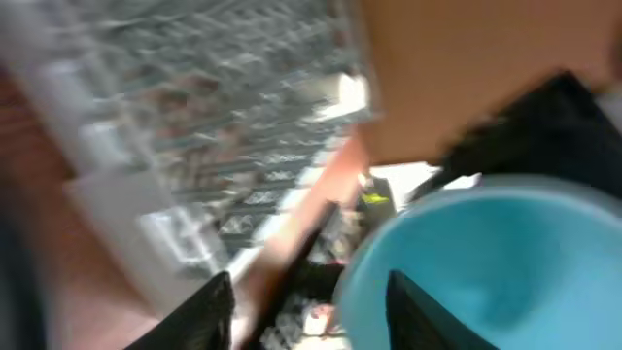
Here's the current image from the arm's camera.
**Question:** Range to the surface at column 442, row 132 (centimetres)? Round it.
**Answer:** Estimated at 83 centimetres.

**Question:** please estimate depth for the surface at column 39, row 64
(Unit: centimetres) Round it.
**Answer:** The camera is 19 centimetres from the surface at column 39, row 64.

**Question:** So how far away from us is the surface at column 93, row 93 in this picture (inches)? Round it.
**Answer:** Close to 8 inches.

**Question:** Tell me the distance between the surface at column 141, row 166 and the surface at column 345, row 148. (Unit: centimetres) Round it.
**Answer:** approx 60 centimetres

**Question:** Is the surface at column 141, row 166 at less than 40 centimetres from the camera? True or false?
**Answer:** True.

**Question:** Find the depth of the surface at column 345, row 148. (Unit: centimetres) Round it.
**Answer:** Depth: 77 centimetres.

